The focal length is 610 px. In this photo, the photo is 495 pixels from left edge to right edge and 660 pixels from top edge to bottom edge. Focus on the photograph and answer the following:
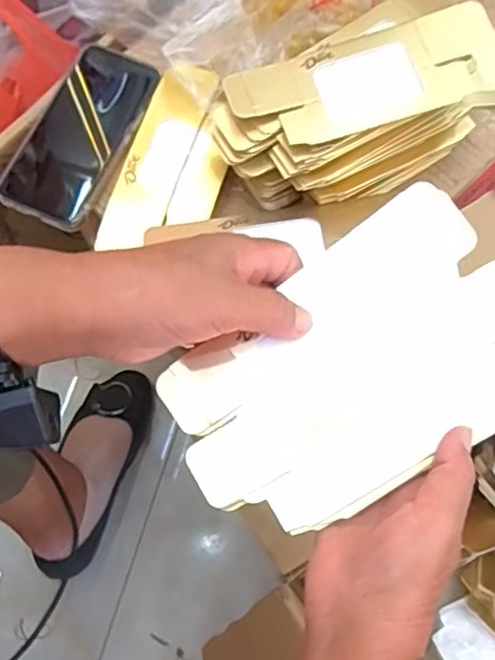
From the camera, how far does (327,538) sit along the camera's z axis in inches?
12.96

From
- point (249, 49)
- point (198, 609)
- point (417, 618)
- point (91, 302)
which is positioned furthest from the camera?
point (198, 609)

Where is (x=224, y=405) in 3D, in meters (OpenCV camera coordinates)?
(-0.014, 0.047, 0.367)

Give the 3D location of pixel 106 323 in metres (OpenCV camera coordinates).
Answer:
(-0.070, -0.001, 0.312)

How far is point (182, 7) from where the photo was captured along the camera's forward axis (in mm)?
582

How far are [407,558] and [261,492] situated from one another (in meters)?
0.10

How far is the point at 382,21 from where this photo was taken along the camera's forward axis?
0.50m

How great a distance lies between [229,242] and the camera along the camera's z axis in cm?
34.1

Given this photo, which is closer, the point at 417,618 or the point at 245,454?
the point at 417,618

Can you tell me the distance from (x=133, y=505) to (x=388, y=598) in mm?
523

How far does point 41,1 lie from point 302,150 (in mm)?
355

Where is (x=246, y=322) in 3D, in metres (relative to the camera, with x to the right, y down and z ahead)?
(0.000, -0.002, 0.333)

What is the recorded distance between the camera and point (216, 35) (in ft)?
1.77

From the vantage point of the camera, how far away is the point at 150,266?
0.31 meters

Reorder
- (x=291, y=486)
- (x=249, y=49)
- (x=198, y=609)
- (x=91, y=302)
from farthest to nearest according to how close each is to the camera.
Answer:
(x=198, y=609) → (x=249, y=49) → (x=291, y=486) → (x=91, y=302)

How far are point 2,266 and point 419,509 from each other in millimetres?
235

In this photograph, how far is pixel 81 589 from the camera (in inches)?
27.48

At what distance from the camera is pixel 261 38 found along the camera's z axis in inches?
19.94

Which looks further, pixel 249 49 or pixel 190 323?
pixel 249 49

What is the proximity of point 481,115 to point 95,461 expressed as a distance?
1.723 feet

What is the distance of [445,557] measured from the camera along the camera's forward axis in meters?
0.28

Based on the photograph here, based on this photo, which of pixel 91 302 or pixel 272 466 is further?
pixel 272 466

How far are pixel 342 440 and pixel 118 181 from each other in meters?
0.29
